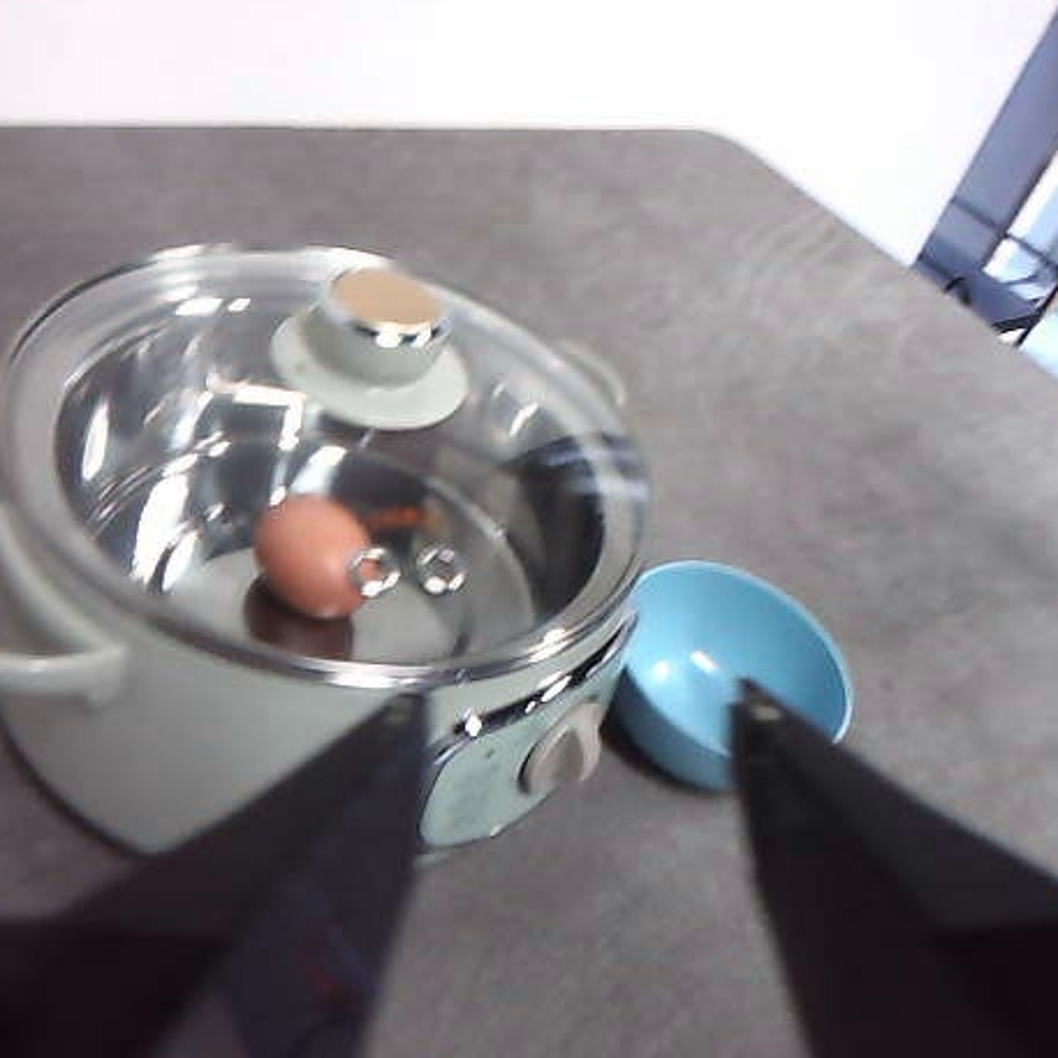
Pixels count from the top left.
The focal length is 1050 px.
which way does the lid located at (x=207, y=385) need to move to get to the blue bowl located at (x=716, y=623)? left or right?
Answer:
right
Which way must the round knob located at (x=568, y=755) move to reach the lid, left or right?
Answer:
left
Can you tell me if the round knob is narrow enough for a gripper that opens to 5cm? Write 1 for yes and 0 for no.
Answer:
1
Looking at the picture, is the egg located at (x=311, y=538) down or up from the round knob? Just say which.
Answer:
up
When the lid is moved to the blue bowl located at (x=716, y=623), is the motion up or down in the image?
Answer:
down
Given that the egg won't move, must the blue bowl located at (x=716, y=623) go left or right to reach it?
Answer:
left
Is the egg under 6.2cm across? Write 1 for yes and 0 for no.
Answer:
1
